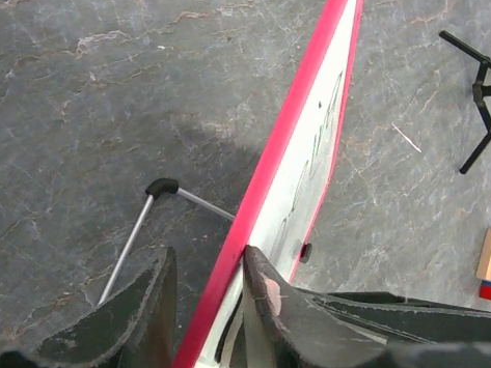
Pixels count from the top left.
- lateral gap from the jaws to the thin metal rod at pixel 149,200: Left: 46 mm
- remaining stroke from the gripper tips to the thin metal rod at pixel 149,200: 134 mm
